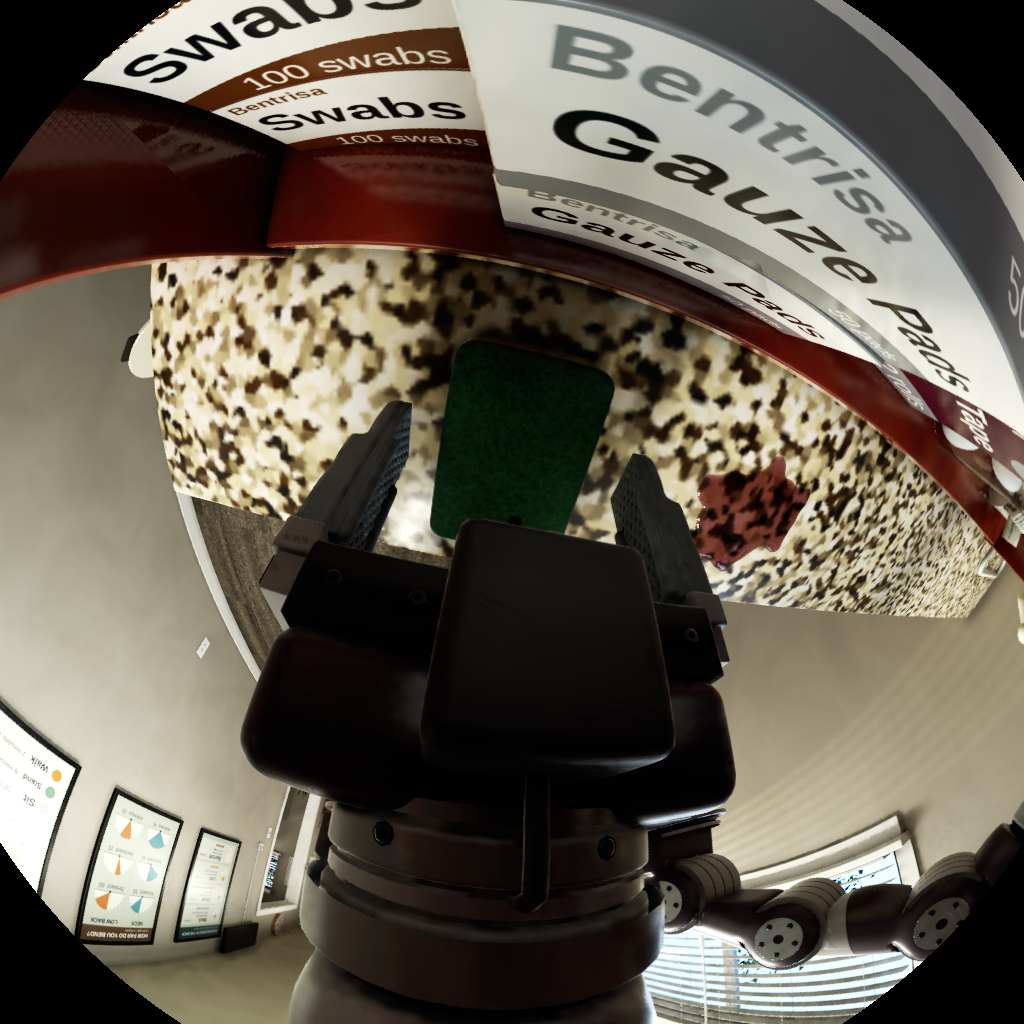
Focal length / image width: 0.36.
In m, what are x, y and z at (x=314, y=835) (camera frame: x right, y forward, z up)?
(-2.595, 2.978, -4.250)

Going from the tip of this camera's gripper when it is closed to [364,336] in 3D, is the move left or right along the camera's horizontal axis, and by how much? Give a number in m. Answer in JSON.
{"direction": "left", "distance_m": 0.074}

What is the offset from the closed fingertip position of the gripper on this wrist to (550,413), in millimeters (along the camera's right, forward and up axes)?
(12, -14, 14)

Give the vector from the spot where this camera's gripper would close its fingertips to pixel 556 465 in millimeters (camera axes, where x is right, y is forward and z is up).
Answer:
(16, -1, -6)

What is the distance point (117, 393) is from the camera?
2.366 ft

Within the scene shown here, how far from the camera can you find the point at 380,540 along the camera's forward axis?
22.0cm

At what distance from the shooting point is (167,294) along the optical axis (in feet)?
0.41

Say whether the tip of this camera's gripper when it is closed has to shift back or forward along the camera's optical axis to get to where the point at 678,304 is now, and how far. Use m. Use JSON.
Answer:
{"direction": "back", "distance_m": 0.035}

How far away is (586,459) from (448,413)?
0.06 metres

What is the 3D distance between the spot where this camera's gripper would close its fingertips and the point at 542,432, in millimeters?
15

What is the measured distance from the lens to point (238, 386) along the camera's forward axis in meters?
0.16

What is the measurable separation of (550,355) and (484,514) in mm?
77

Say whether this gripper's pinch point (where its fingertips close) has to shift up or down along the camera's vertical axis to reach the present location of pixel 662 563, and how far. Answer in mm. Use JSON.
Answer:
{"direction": "down", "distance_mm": 41}

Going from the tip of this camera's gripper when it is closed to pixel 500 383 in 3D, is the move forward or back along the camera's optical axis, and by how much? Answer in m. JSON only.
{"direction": "back", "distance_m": 0.020}

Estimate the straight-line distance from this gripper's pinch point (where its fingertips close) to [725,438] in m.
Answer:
0.12

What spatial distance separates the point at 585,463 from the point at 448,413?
0.201 feet

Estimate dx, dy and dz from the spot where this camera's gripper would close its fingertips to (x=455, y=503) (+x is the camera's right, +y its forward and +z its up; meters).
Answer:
(-0.029, 0.010, -0.022)

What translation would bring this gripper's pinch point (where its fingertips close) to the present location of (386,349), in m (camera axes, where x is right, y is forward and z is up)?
(-0.063, 0.001, 0.053)

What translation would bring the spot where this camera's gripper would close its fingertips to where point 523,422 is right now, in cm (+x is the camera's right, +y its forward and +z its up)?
(0.2, -1.1, 1.1)

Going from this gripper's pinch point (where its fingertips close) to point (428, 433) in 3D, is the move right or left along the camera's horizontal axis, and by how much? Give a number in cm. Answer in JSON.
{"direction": "left", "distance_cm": 4.6}
